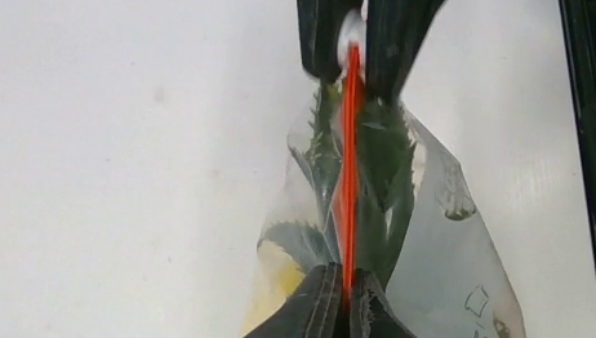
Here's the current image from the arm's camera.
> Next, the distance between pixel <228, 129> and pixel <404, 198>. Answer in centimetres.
34
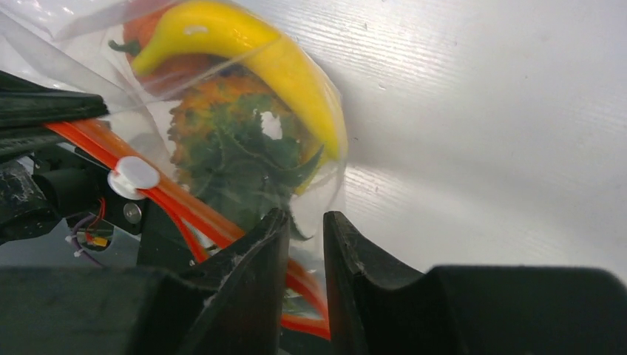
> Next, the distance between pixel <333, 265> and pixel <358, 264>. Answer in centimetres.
3
